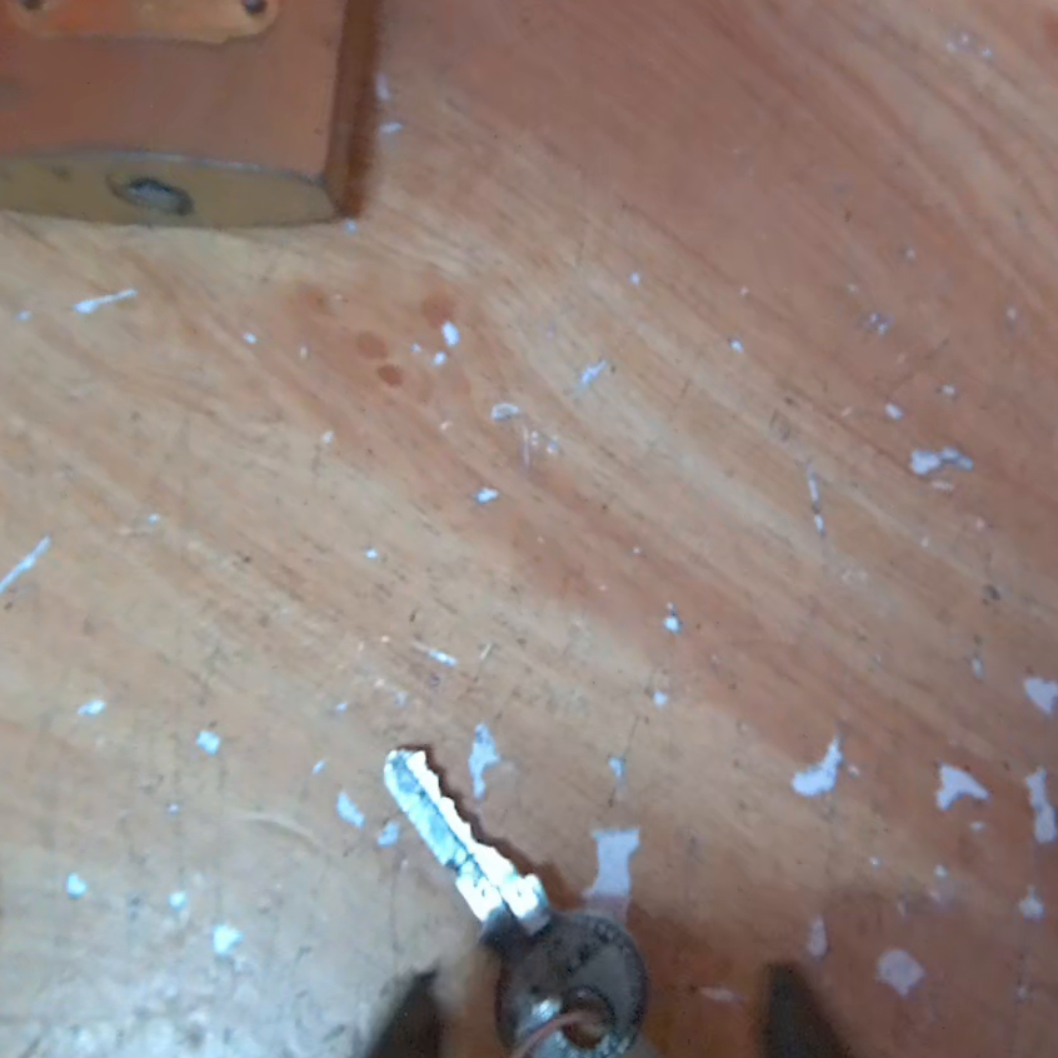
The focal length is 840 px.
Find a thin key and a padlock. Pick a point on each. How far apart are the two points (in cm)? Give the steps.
Thin key: pixel (503, 894), depth ~ 10.8 cm
Padlock: pixel (153, 93), depth ~ 11.8 cm
Gap in the image plane ~ 11.3 cm
Depth gap = 11.8 - 10.8 = 1.0 cm
Distance = sqrt(gap in the image plane**2 + depth gap**2) = sqrt(11.3**2 + 1.0**2) = 11.3 cm
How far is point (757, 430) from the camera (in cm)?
12.3
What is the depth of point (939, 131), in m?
0.135
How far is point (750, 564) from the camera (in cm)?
11.9
